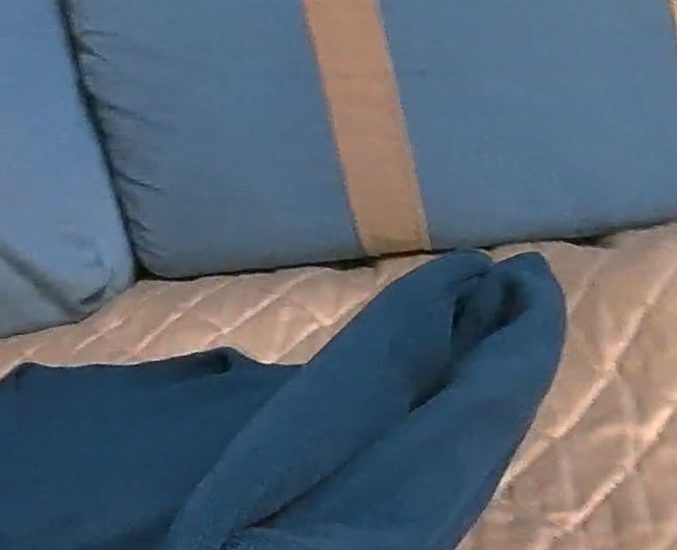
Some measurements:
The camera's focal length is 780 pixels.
the spot at pixel (453, 150) distance from viewpoint:
47.4 cm
distance between the spot at pixel (453, 150) and the spot at pixel (666, 77):
14.2 cm
est. distance the spot at pixel (674, 244) to the spot at pixel (293, 51):
25.1 cm
3D dist the spot at pixel (575, 3) to the spot at pixel (58, 212):
36.7 cm
sensor-to-spot at pixel (58, 212) distance:
52.6 cm
